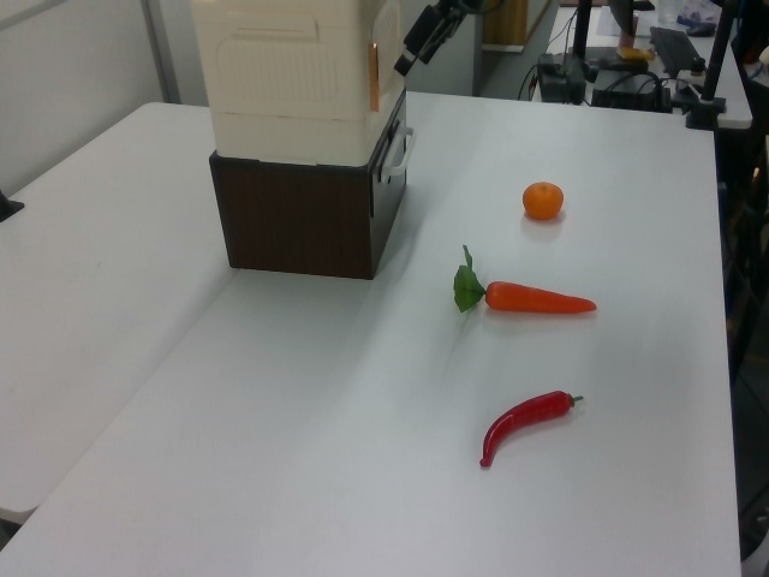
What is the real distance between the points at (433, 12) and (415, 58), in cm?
7.4
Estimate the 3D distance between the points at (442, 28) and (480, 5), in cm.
5.8
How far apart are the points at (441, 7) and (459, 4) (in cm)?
2.5
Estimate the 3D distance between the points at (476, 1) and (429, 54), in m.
0.141
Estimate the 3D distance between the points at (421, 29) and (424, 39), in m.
0.013
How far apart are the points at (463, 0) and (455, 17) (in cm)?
5.6
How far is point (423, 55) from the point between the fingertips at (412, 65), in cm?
4.3
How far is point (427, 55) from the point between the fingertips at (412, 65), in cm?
4.4
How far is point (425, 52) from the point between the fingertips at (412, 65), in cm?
4.5
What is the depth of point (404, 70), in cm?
104.2
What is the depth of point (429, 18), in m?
0.981
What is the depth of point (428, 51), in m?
1.116
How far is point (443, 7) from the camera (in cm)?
99.8
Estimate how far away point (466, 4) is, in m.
0.991
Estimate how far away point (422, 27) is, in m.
0.988
